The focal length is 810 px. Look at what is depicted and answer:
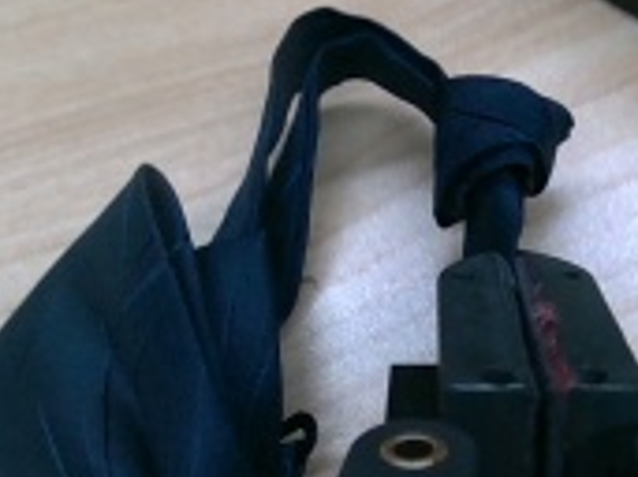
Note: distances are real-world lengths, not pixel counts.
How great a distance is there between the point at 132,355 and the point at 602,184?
7.8cm

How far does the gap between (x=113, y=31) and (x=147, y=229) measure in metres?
0.07

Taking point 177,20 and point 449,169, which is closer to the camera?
point 449,169

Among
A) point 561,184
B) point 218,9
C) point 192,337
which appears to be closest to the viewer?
point 192,337

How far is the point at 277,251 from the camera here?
126mm

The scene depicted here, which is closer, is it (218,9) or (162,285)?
(162,285)

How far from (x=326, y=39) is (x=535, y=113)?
1.18 inches

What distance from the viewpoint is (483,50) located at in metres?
0.14

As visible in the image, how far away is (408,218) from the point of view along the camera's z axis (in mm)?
131

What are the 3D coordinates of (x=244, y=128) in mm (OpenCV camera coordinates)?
(-12, -19, 145)

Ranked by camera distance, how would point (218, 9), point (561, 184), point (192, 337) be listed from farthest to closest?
point (218, 9), point (561, 184), point (192, 337)

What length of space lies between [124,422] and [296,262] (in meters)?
0.04

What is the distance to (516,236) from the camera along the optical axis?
3.82 inches

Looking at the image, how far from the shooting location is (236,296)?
0.331 feet

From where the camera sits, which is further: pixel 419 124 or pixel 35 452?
pixel 419 124

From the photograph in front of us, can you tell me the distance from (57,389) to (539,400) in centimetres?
5.3

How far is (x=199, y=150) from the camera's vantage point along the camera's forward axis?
145mm

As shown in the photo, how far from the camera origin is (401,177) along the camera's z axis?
0.14 metres

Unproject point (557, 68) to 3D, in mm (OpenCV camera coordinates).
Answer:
(42, -30, 138)

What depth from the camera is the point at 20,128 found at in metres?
0.15

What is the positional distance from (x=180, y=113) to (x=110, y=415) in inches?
2.82

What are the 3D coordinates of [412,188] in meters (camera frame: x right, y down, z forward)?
(0.016, -0.008, 0.134)

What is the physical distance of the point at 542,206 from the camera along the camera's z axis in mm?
128
